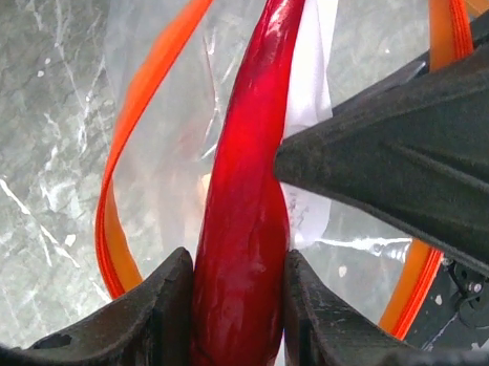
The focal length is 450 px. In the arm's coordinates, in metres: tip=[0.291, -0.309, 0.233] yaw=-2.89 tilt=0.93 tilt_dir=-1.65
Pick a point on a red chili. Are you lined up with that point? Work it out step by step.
Red chili: pixel (242, 242)
Going straight down, the gripper lands at: (136, 215)
Error right in the image ≈ -0.007 m (measured parallel to the ground, though from here the point appears right of the landing spot)
Error up in the image ≈ 0.007 m (measured parallel to the ground, though from here the point appears below the landing spot)
Image right, in the arm's axes = (cos(yaw), sin(yaw)) = (cos(-2.89), sin(-2.89)) = (-0.969, -0.249)
Image up, in the arm's axes = (-sin(yaw), cos(yaw)) = (0.249, -0.969)
Move = error right × image right + error up × image up = -0.007 × (-0.969, -0.249) + 0.007 × (0.249, -0.969) = (0.009, -0.005) m
New position = tip + move = (0.291, -0.309) + (0.009, -0.005) = (0.300, -0.314) m
Length of the move = √(0.009² + (-0.005)²) = 0.010 m
Lined up (within 0.02 m)? 0.010 < 0.02, so yes
